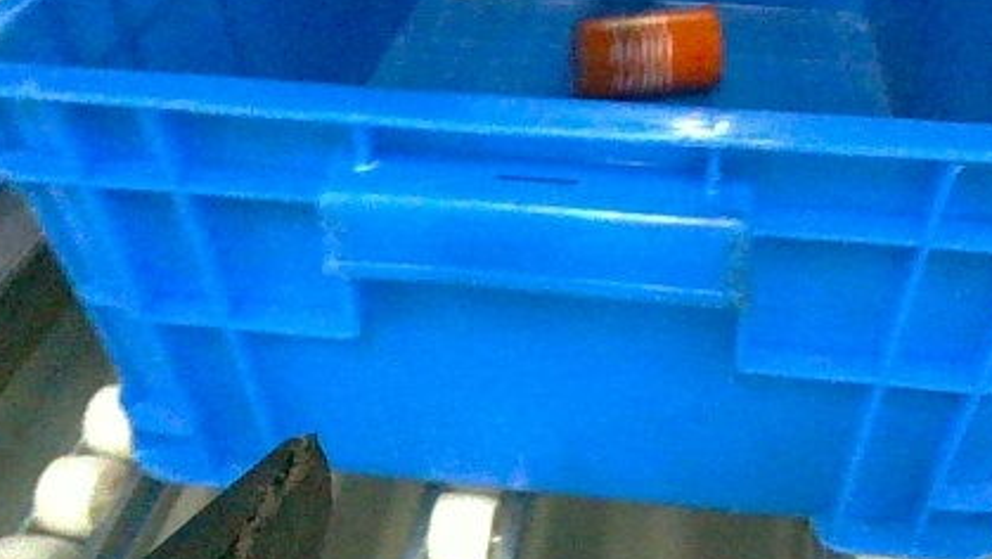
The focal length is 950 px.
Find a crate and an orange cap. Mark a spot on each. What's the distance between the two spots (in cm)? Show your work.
Crate: pixel (593, 292), depth ≈ 23.3 cm
Orange cap: pixel (645, 48), depth ≈ 51.7 cm
Difference in the image plane ≈ 14.2 cm
Depth difference = 51.7 - 23.3 = 28.4 cm
Total distance = sqrt(difference in the image plane^2 + depth difference^2) = sqrt(14.2^2 + 28.4^2) = 31.8 cm
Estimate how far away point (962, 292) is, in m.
0.238
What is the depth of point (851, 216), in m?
0.221
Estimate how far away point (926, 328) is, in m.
0.246
